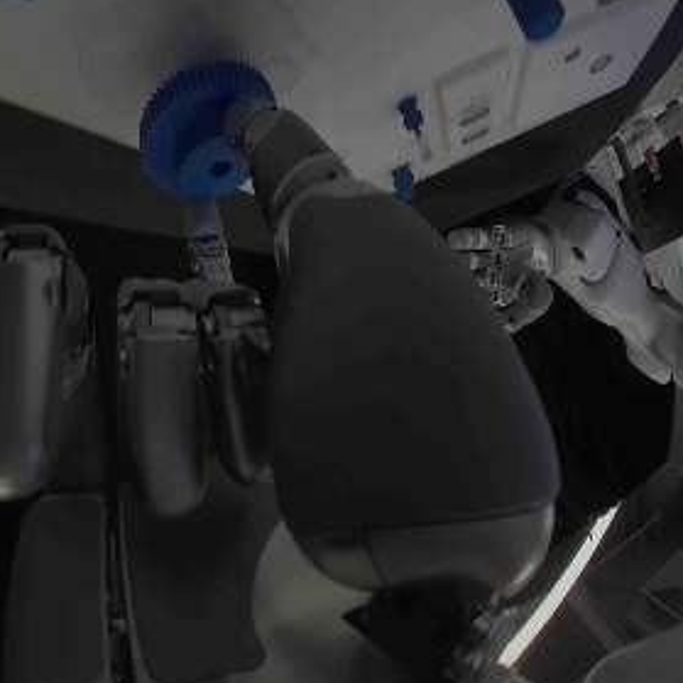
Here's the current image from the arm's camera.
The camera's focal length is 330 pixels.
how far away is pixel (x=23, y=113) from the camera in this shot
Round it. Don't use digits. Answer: three inches
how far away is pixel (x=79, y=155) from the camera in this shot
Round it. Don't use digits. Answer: five inches
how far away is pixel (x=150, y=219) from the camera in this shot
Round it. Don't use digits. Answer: nine inches
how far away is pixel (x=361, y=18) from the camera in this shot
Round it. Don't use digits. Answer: four inches
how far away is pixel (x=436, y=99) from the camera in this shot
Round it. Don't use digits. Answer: eight inches
